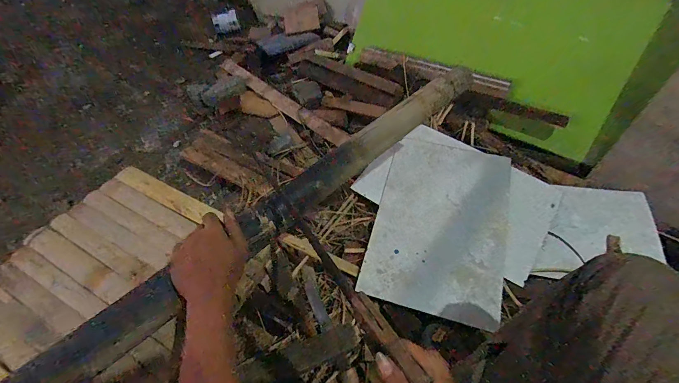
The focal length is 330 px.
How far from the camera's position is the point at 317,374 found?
0.715m

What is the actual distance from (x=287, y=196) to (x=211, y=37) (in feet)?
3.544

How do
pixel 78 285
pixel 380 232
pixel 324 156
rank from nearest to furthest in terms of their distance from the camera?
pixel 78 285, pixel 380 232, pixel 324 156

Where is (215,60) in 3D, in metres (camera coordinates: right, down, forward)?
(-0.607, -0.639, 1.588)

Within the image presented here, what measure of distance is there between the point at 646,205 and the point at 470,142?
1.523 ft

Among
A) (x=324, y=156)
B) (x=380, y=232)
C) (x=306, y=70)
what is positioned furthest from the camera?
(x=306, y=70)

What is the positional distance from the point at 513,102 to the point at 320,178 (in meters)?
0.650

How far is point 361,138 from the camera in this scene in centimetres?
107.3

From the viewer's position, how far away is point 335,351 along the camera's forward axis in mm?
741

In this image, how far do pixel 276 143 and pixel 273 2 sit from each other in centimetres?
87.0

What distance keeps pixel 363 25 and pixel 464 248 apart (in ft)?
3.111

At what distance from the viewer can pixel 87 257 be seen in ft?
1.744

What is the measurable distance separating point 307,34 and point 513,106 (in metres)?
0.994

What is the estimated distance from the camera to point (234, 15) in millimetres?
1657

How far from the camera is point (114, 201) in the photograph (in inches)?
23.44

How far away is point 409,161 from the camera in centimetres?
97.1

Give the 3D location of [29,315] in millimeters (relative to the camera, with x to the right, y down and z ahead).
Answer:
(-455, 182, 477)

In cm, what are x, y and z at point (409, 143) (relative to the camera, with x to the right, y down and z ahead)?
(21.5, -14.7, 99.7)

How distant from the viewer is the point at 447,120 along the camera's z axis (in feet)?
3.463

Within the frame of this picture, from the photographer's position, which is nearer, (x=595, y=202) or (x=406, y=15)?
(x=595, y=202)

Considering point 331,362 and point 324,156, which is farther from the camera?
point 324,156

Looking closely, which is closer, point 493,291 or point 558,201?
point 493,291

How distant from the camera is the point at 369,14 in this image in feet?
4.139
